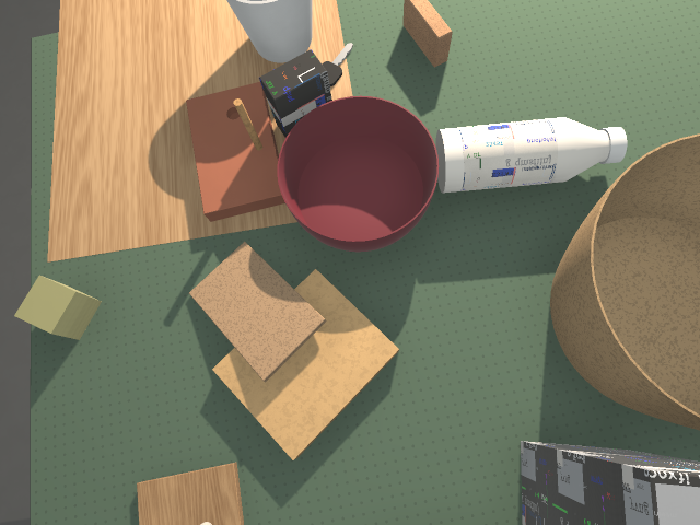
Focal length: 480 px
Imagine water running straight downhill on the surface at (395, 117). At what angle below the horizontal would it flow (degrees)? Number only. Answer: 85
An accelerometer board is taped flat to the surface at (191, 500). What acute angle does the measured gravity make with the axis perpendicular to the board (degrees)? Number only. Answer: 0
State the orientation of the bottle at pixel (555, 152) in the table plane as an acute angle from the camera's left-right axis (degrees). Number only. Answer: 4
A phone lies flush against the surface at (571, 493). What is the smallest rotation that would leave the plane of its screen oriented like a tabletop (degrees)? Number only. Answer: 90
